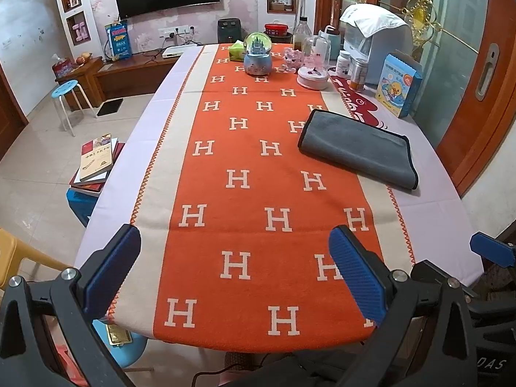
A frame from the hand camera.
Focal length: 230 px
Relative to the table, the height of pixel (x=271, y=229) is 0 mm.
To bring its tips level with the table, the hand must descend 234 mm.
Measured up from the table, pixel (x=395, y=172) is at 25 mm.
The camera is 353 mm above the table.
